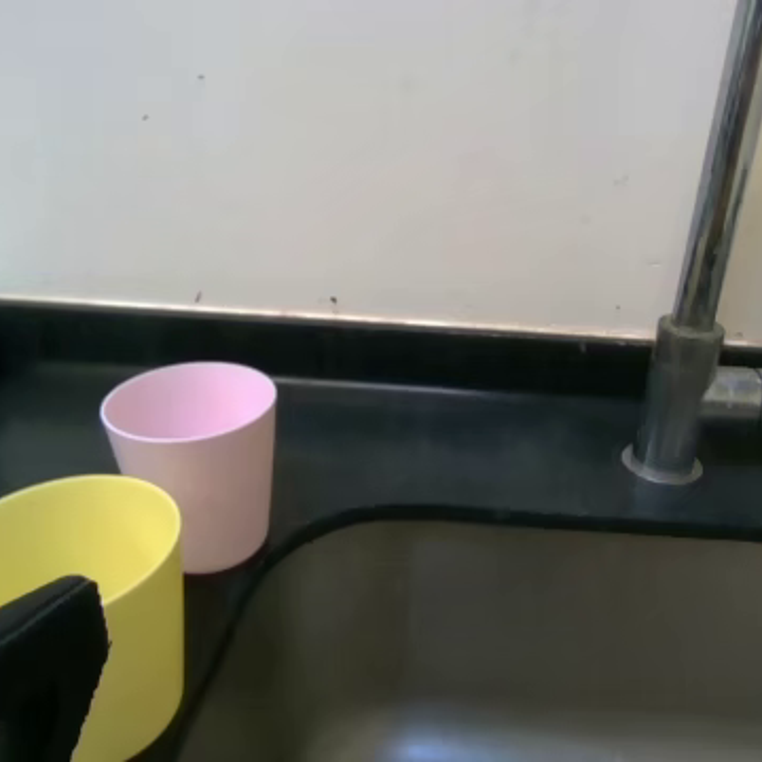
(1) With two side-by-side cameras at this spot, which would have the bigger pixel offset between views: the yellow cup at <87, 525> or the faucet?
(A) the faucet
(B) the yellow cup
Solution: (B) the yellow cup
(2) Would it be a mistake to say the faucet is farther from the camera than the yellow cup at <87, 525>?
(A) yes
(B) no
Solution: (B) no
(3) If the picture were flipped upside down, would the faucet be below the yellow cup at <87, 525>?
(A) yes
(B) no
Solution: (A) yes
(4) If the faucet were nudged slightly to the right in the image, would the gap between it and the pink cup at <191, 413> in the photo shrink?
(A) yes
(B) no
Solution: (B) no
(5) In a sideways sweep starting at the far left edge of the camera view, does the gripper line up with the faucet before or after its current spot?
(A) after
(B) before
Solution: (A) after
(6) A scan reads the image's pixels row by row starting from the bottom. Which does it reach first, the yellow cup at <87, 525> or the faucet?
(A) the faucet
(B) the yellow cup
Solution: (B) the yellow cup
